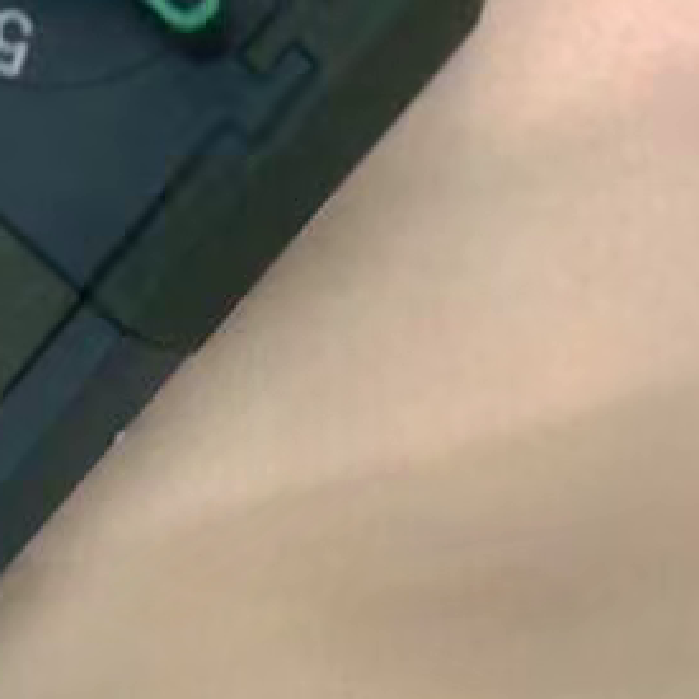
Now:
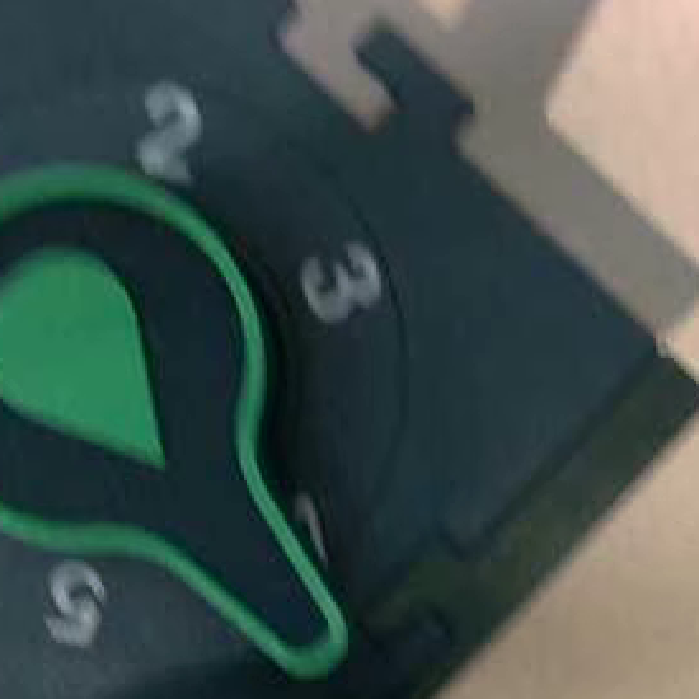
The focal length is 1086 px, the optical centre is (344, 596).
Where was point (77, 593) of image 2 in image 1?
[10, 35]
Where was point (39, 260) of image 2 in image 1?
out of view
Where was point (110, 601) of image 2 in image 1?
[36, 34]
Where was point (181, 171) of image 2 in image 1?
out of view
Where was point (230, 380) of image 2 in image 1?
out of view
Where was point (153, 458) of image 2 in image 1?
out of view
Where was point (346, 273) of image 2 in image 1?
out of view
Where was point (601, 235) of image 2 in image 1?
out of view
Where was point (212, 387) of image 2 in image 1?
out of view
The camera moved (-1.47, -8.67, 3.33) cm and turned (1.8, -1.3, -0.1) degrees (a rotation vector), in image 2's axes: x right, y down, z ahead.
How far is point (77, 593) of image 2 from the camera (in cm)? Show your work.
Match in image 1: (10, 35)
Lens distortion: small
Without the rotation = (10, 35) rotated by (-1.8, 1.3, 0.1) degrees = (43, 81)
Parallax in y = 81 - 593 = -512 px
Pixels from centre = 81 - 596 = -515 px
Depth = (focal length * move down - pixels from centre * move ahead) / parallax = (1086 * (-8.67) - (-515) * 3.33) / (-512) = (-9415.62 - (-1714.95)) / (-512) = -7700.67 / (-512) = 15.0 cm
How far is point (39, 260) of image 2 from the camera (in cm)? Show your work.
Match in image 1: out of view, so can't triangulate
Estimated depth: about 12.1 cm
